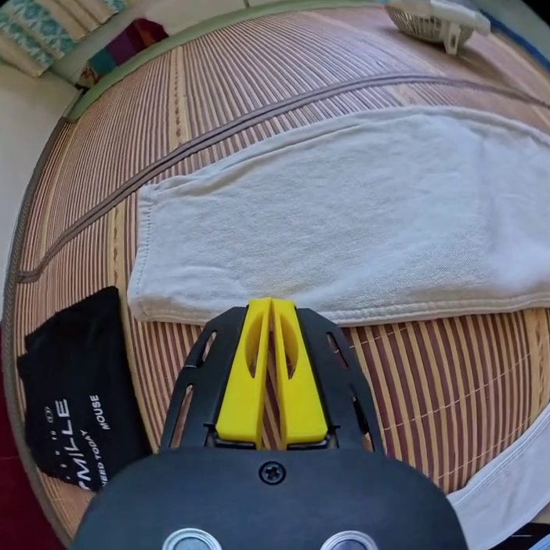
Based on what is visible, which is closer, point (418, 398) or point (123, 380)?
point (418, 398)

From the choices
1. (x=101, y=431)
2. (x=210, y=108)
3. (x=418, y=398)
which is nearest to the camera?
(x=418, y=398)

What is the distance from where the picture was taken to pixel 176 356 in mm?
224

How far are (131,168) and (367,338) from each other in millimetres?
458

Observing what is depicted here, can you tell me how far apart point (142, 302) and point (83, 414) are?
0.757ft

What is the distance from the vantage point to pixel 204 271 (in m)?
0.23

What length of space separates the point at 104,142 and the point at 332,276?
628mm

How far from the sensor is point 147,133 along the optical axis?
35.9cm

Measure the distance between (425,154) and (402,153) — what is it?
0.103 feet

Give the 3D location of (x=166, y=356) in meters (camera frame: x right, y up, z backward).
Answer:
(-0.126, -0.091, -0.226)

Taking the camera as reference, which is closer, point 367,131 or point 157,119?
point 367,131

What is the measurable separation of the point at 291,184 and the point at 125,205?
0.28 m

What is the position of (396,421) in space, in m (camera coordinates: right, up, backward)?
(0.114, -0.129, -0.155)

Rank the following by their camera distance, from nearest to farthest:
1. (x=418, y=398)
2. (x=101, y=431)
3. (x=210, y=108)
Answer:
(x=418, y=398) → (x=101, y=431) → (x=210, y=108)

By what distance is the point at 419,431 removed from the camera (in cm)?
14.6

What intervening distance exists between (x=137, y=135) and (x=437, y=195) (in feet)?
1.74

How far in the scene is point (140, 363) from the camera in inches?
9.26

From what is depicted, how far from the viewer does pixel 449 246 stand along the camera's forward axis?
0.559ft

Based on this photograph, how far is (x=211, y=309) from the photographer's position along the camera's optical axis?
0.21 meters

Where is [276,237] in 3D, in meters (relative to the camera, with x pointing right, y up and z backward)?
(0.002, 0.038, -0.226)

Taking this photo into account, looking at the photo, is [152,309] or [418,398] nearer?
[418,398]

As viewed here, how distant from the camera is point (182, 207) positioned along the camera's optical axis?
26.4 cm

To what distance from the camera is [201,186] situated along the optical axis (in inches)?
10.58
